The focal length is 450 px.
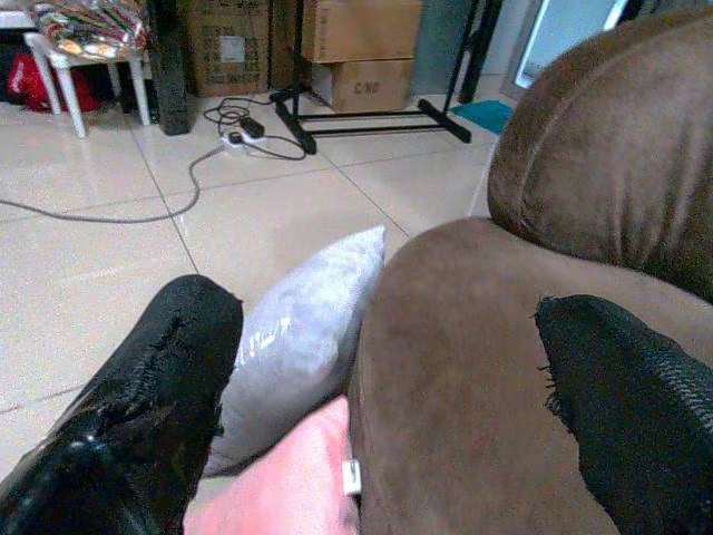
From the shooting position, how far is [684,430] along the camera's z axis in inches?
2.41

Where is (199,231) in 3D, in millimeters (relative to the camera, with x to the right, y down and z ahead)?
(-397, -86, 1143)

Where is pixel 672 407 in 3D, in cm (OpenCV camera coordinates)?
(4.4, 2.0, 6.3)

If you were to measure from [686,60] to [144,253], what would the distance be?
104.6cm

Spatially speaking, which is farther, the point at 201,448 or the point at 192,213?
the point at 192,213

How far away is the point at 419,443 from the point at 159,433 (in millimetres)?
330

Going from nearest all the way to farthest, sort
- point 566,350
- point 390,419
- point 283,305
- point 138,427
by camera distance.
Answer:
1. point 138,427
2. point 566,350
3. point 390,419
4. point 283,305

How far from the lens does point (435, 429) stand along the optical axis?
0.366 m

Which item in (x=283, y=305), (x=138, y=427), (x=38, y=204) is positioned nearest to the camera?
(x=138, y=427)

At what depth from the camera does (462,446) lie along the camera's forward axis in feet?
1.154

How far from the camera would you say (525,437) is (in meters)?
0.352

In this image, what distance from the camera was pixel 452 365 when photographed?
40.9 cm

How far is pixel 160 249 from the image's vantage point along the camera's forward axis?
1.073 meters

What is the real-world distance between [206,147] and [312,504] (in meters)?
1.309

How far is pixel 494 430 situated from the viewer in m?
0.357

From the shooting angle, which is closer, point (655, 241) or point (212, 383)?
point (212, 383)

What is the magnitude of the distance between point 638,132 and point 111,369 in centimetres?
61.0

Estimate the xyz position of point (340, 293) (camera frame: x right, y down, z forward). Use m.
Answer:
(-0.020, 0.033, 0.526)

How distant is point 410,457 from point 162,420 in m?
0.327

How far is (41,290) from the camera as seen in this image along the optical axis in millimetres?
931

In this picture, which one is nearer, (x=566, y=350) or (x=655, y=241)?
(x=566, y=350)

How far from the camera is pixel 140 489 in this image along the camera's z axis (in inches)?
2.38
